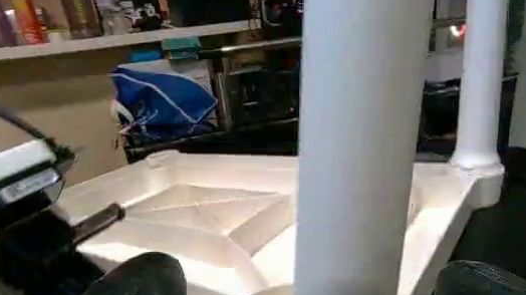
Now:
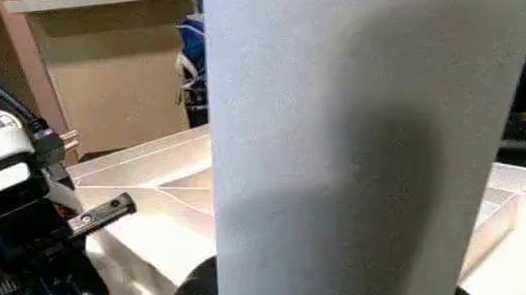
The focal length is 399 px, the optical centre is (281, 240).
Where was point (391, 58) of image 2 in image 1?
out of view
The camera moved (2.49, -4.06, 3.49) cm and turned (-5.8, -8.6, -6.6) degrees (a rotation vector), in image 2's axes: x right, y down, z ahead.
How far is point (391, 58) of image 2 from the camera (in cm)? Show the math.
Same point in image 1: out of view, so can't triangulate
Estimated depth ≈ 4.3 cm
